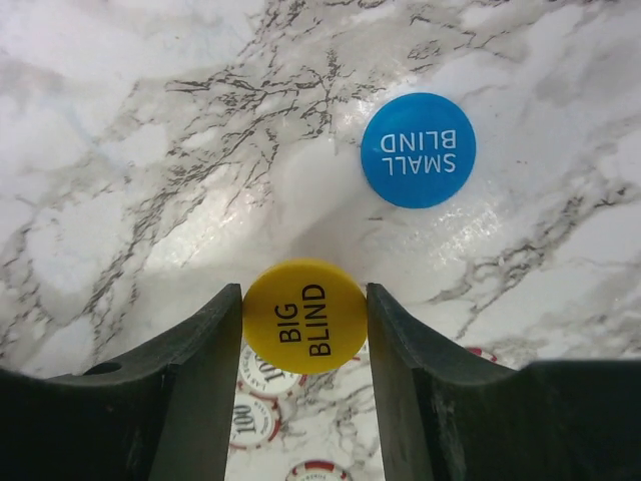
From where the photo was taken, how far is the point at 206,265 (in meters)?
0.20

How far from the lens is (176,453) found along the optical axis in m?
0.07

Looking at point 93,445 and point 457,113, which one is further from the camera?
point 457,113

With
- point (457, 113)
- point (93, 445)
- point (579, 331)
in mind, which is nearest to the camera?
point (93, 445)

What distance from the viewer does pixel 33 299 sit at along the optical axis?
210mm

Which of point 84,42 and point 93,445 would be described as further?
point 84,42

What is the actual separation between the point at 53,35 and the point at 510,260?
23.6 centimetres

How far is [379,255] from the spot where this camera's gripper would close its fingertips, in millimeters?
54

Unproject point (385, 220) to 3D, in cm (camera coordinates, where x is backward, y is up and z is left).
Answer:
(-18.5, 1.0, -2.9)

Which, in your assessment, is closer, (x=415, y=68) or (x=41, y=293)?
(x=415, y=68)

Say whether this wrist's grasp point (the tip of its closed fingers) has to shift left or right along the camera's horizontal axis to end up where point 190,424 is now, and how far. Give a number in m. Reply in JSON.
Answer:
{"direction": "left", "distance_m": 0.021}

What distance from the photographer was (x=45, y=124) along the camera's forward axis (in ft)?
0.62

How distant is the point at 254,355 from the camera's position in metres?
0.20

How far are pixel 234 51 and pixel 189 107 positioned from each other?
33 mm

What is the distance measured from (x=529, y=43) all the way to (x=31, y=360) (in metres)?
0.30

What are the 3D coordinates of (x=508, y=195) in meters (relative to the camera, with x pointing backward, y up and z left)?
(-0.178, 0.021, -0.084)

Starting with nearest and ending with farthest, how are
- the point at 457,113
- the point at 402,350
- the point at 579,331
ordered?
the point at 402,350 < the point at 457,113 < the point at 579,331

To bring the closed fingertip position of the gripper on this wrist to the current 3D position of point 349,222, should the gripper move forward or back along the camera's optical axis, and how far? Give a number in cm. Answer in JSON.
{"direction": "forward", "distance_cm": 3.8}

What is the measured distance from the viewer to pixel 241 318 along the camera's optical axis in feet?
0.44

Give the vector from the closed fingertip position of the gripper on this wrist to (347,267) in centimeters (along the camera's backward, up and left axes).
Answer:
(-4.3, 0.8, -1.8)

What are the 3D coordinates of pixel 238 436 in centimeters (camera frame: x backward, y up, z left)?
(-21.8, -10.8, 4.7)

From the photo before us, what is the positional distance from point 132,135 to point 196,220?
0.05 m

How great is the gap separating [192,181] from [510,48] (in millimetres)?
153

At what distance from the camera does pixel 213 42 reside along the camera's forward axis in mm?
174

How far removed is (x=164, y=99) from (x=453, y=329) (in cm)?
17.6

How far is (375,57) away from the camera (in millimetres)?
170

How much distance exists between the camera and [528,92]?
16.8 centimetres
